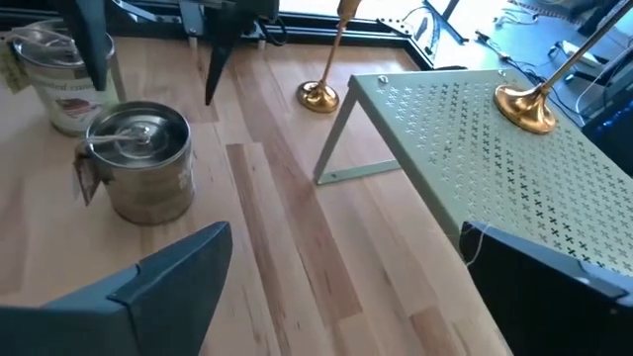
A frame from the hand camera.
Does the spot at column 560, row 99 or the silvery tin at column 139, row 163 sit farther from the camera? Answer in JSON. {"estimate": "spot at column 560, row 99"}
The perforated stand at column 495, row 178 or the spot at column 482, row 56, which one's closer? Answer in JSON. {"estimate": "perforated stand at column 495, row 178"}
Tell me the distance between the spot at column 232, row 209 and the silvery tin at column 139, row 163. (Unit: centimeters) Answer in JSON. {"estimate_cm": 11.1}
distance from camera to the spot at column 575, row 199 (centimeters)? Answer in JSON. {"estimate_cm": 25.5}
Which of the two, the spot at column 285, row 40 or the spot at column 186, row 28, is further from the camera? Answer in JSON. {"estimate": "spot at column 285, row 40"}
Which one's further back, the spot at column 232, row 209 or the spot at column 599, row 128? Answer in JSON. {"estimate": "spot at column 599, row 128"}
I need the actual distance from the spot at column 575, row 199 to the perforated stand at column 495, row 178, not the on-screen one. (Unit: centimeters) Answer in JSON. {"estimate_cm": 7.3}
